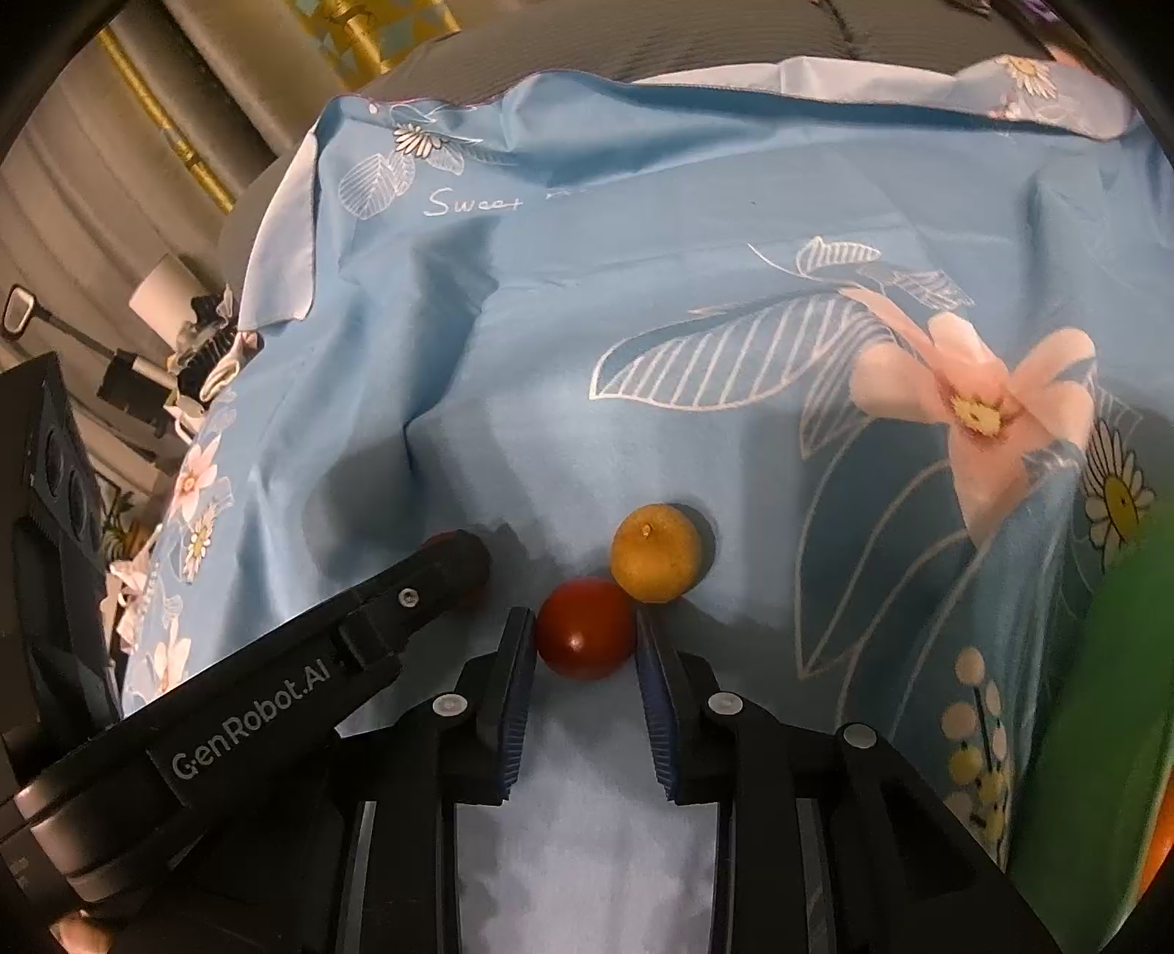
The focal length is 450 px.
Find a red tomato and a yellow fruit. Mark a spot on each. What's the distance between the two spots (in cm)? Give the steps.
Red tomato: pixel (585, 630), depth ≈ 11.4 cm
Yellow fruit: pixel (655, 552), depth ≈ 11.7 cm
Difference across the image ≈ 2.7 cm
Depth difference = 11.7 − 11.4 = 0.3 cm
Straight-line distance = √(difference across the image² + depth difference²) = √(2.7² + 0.3²) = 2.7 cm
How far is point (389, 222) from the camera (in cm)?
32.3
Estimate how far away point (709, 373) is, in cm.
12.8
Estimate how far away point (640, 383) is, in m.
0.134
